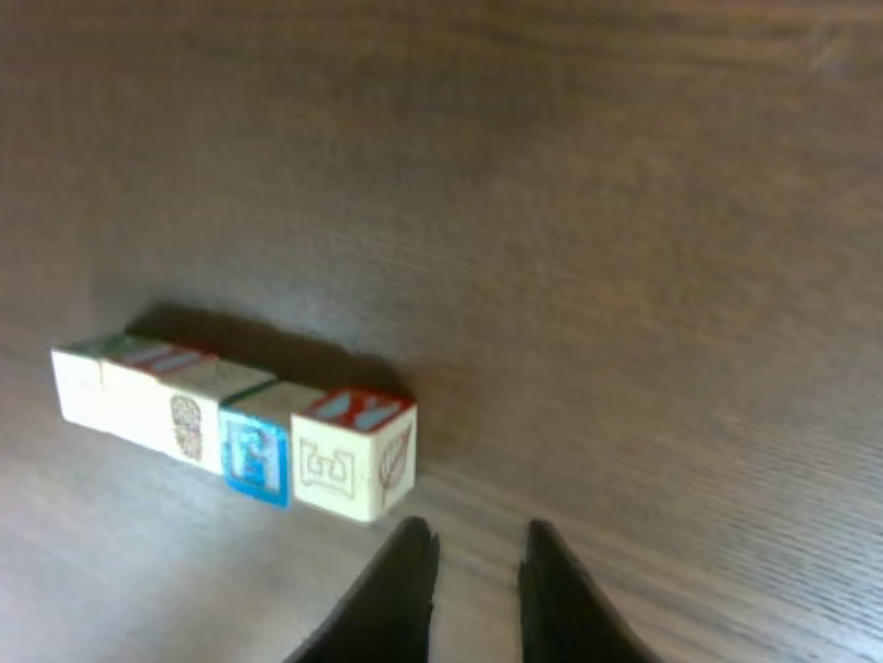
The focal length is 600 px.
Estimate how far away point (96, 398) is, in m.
0.23
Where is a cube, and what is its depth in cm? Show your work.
Position in the image: (80, 358)
Opposite edges: (64, 416), (110, 334)
Span in the image = √((110 - 64)² + (416 - 334)²) = 94 px
True span ≈ 3.7 cm
Distance = focal length · true span / span in the image = 600 · 3.7 / 94 = 23.6 cm
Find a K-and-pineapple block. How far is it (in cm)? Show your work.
Position in the image: (354, 433)
Opposite edges: (353, 389), (353, 518)
Span in the image = 518 - 389 = 129 px
True span ≈ 4.2 cm
Distance = focal length · true span / span in the image = 600 · 4.2 / 129 = 19.5 cm
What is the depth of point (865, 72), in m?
0.13
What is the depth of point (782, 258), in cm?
14.6
